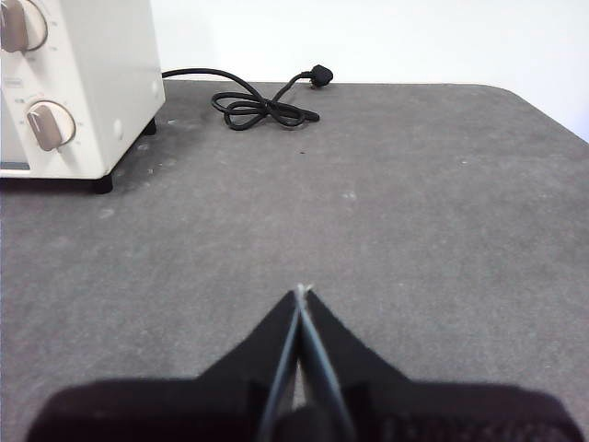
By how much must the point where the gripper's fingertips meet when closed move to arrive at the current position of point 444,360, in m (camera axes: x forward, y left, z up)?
(0.122, -0.087, -0.061)

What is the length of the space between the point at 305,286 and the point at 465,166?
11.00 inches

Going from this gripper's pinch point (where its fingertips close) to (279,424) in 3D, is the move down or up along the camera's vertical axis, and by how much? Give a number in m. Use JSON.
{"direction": "down", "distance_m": 0.019}

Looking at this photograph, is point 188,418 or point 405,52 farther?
point 405,52

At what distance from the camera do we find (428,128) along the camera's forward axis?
1.868 feet

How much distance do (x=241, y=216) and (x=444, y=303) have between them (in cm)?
18.6

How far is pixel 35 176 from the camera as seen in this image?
362mm

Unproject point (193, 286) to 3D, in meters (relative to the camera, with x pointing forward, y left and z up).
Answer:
(0.299, 0.078, -0.048)

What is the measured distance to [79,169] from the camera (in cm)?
35.9

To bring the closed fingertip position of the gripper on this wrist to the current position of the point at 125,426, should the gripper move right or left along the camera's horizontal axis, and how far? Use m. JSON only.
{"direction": "left", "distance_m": 0.022}

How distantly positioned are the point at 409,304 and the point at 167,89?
0.541m

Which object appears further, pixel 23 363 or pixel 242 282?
pixel 242 282

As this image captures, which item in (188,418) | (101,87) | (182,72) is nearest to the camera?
(188,418)

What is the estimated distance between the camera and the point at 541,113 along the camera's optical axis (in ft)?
2.109

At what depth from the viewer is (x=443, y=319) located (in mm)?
283

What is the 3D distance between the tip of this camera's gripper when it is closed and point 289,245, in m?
0.210

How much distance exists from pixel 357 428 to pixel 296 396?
182 millimetres

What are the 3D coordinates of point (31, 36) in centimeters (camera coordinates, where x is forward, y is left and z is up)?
(29.5, 19.2, 13.1)

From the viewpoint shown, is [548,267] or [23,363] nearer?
[23,363]

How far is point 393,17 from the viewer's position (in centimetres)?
67.4

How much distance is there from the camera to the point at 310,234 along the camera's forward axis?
358 mm

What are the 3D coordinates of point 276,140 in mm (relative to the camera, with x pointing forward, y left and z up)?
(522, 32, 100)

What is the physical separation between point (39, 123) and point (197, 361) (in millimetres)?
225

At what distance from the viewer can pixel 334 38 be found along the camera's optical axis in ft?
2.266

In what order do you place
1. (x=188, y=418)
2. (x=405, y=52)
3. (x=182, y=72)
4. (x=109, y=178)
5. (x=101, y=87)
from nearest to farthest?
(x=188, y=418), (x=101, y=87), (x=109, y=178), (x=182, y=72), (x=405, y=52)

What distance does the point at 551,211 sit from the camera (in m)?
0.403

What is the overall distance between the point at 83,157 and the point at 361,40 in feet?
1.663
